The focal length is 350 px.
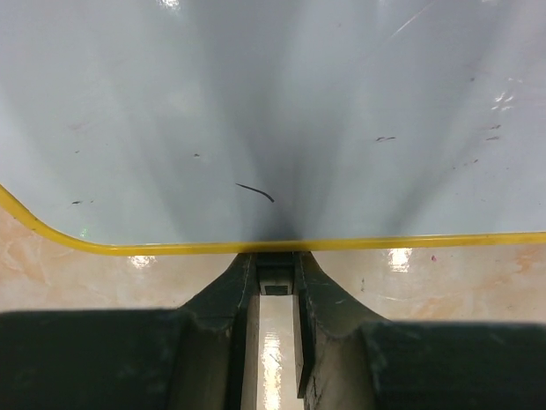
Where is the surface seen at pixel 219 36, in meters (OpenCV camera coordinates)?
(-0.018, -0.058, 0.119)

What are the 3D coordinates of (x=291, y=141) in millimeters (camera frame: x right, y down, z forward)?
(7, -24, 132)

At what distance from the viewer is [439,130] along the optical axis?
0.131m

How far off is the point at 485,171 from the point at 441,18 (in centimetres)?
6.1

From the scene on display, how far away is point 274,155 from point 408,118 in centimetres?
5.3

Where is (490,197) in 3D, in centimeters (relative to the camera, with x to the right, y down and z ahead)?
(9.0, -0.3, 14.1)

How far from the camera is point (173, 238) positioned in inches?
5.89

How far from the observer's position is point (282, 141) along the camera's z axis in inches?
5.21

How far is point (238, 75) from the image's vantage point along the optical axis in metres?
0.124

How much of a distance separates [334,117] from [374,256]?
0.208 ft

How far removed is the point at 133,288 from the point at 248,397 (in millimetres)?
98

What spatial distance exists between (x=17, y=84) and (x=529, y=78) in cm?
18.9

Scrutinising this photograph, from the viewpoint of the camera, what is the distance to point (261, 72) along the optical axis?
0.404 feet

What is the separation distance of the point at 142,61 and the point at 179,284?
0.095 meters

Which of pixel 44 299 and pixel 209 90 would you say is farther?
pixel 44 299

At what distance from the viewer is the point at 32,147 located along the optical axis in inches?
5.35

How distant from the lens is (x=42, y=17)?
0.118 meters

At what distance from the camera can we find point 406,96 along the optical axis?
0.126m

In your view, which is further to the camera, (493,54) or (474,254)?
(474,254)

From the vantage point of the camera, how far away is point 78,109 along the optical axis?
0.129 meters
